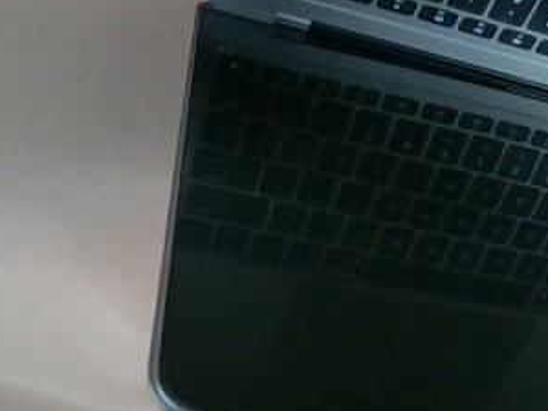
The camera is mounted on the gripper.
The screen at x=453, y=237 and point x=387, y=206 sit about 0.8 in from each other.
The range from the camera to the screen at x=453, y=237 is 8.5 in.
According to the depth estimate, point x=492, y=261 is 8.3 in from the camera.
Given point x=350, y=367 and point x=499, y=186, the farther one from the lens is point x=499, y=186.
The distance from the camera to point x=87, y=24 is 11.7 in.
